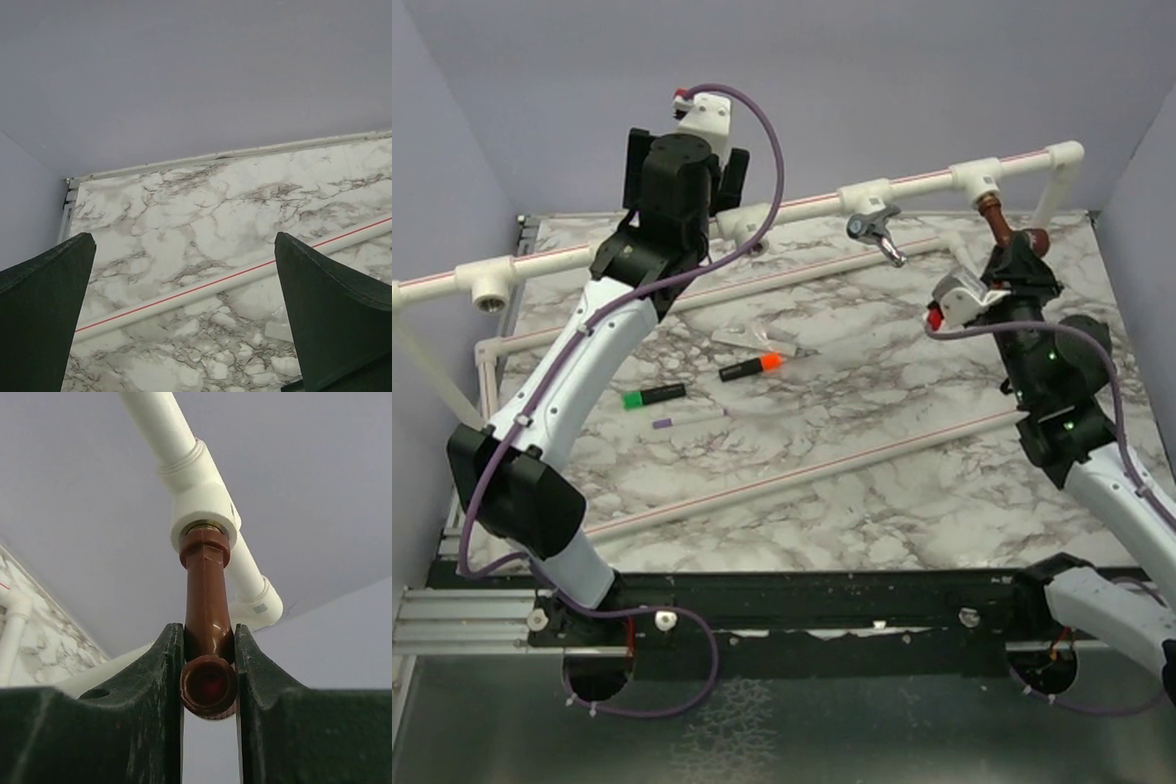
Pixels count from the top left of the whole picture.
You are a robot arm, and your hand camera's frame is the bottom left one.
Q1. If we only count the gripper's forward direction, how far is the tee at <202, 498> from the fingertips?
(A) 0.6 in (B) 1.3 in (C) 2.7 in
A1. (C) 2.7 in

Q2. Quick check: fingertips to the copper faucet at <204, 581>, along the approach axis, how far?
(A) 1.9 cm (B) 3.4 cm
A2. (A) 1.9 cm

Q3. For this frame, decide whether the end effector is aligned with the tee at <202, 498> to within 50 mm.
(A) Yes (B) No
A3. (A) Yes

